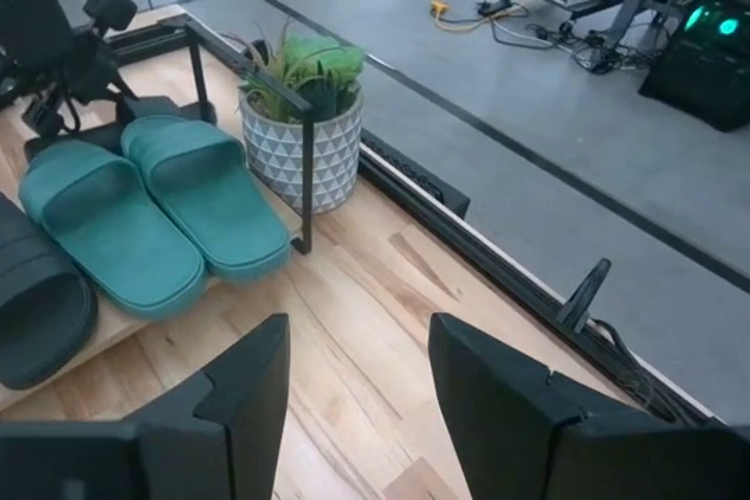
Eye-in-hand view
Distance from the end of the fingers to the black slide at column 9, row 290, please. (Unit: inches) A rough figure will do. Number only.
13

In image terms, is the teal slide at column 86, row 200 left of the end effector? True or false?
True

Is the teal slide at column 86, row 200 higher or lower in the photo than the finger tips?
Higher

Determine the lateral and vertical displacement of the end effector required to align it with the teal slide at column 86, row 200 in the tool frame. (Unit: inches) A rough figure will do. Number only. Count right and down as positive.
-9, 2

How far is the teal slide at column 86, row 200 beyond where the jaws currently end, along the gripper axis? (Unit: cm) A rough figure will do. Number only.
31

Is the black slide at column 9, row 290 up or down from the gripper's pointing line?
down

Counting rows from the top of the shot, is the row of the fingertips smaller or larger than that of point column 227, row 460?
Smaller

